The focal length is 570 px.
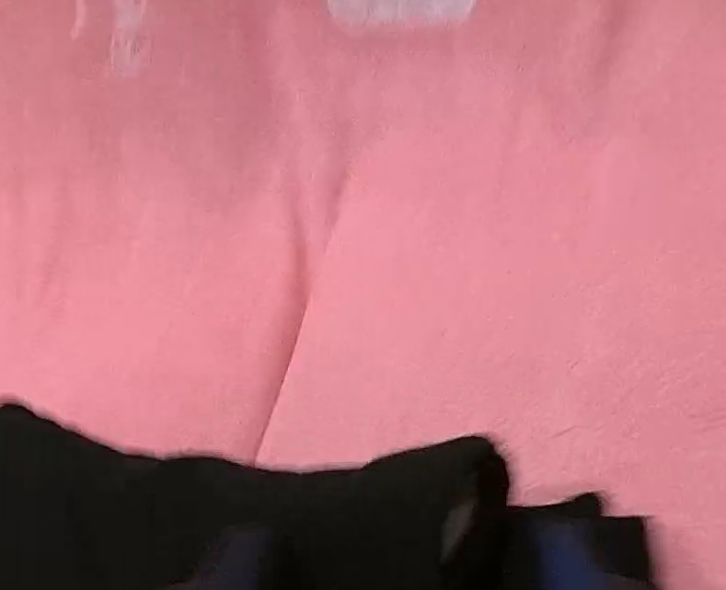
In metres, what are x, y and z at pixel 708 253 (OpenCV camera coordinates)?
(0.132, -0.020, 0.190)

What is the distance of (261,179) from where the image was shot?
0.387 metres

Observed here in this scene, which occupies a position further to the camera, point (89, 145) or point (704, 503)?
point (89, 145)

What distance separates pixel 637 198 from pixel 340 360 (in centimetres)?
15.6

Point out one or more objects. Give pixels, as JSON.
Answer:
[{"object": "pants", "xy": [185, 549]}]

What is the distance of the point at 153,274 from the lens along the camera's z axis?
1.289 feet

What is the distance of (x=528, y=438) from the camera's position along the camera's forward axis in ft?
0.576

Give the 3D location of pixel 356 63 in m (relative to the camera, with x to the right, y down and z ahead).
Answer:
(-0.006, -0.157, 0.360)

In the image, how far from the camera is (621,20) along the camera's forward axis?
277 millimetres

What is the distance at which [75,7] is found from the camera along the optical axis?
0.423m

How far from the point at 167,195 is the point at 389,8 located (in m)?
0.212

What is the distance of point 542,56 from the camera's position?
304mm

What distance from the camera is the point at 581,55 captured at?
11.40 inches

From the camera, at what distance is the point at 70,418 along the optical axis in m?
0.320

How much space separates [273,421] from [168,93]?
0.284 meters

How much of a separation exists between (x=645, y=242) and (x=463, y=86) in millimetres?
170

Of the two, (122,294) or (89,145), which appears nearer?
(122,294)

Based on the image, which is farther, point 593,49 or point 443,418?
point 593,49
